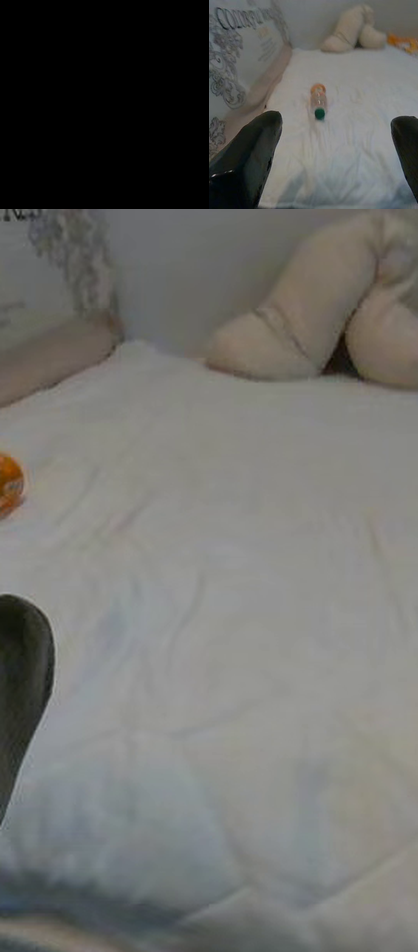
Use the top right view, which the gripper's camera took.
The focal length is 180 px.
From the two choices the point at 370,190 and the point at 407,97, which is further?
the point at 407,97

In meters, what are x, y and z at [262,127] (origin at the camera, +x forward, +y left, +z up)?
(0.080, 0.022, -0.010)

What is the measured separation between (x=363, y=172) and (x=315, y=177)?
0.102 metres

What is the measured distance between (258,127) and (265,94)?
642mm

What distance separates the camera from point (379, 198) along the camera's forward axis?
0.352 metres

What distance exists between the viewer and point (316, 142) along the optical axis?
1.453ft

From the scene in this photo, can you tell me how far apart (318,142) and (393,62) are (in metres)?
0.713

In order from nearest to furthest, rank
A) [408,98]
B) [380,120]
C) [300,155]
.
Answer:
1. [300,155]
2. [380,120]
3. [408,98]

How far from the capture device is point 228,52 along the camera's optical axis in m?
0.511

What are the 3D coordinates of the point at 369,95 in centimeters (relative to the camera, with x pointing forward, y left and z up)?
(63.6, -20.4, 3.2)

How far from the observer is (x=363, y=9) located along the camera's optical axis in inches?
46.30

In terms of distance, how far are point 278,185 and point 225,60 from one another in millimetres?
351

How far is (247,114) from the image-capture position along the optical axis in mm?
534

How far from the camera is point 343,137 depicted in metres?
0.451

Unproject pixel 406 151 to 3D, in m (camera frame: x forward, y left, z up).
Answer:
(0.082, -0.044, -0.022)

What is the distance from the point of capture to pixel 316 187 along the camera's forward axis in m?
0.361

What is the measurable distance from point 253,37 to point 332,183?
61.8 centimetres

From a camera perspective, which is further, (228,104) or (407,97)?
(407,97)

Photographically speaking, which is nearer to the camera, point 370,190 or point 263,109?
point 370,190

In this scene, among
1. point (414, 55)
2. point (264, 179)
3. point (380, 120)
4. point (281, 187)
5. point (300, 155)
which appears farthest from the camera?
point (414, 55)

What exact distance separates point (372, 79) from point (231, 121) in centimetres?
57.2

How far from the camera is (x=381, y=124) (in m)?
0.483

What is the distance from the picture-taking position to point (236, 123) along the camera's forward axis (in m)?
0.471
